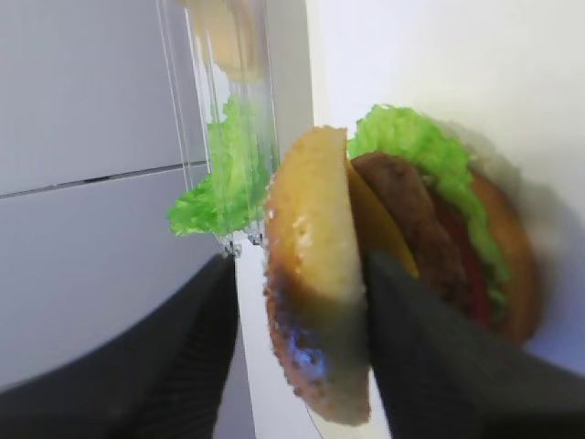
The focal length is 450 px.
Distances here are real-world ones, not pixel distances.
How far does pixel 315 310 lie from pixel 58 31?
0.795 m

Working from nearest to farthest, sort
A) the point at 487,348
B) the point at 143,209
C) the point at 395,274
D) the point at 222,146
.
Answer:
1. the point at 487,348
2. the point at 395,274
3. the point at 222,146
4. the point at 143,209

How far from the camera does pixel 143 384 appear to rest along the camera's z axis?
0.198ft

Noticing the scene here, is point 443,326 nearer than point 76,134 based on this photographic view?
Yes

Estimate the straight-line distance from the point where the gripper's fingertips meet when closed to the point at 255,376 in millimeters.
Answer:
629

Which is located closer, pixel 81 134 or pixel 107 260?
pixel 81 134

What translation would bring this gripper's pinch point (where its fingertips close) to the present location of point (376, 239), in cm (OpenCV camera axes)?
(2.8, -1.4, 3.5)

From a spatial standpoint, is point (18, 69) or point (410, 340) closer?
point (410, 340)

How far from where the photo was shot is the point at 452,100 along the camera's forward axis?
18.2 centimetres

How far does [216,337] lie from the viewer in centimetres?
9.9

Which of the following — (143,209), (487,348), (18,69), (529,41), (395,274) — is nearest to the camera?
(487,348)

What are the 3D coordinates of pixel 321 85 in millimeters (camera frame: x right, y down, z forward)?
(18, -72, 286)

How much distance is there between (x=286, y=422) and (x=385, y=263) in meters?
0.531

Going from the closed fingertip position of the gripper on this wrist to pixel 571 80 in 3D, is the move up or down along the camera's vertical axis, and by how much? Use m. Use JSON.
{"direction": "up", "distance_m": 0.063}

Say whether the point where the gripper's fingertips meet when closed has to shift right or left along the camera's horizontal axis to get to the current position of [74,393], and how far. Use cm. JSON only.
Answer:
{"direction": "left", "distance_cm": 2.9}

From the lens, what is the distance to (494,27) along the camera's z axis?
15.6 centimetres

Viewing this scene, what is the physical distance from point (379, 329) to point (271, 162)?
234mm

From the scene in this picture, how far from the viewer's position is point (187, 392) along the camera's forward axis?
0.076 metres

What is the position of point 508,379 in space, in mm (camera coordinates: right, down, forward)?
(29, 24, 60)

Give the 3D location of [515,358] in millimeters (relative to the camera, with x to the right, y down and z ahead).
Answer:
(33, 24, 68)

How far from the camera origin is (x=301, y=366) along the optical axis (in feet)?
0.391

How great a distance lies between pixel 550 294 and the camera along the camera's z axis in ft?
0.515

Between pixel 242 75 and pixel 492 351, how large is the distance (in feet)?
0.845

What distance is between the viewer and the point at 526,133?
0.501 ft

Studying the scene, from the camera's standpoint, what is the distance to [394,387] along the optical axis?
0.294 feet

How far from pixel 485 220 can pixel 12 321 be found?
96.9cm

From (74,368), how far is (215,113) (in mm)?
356
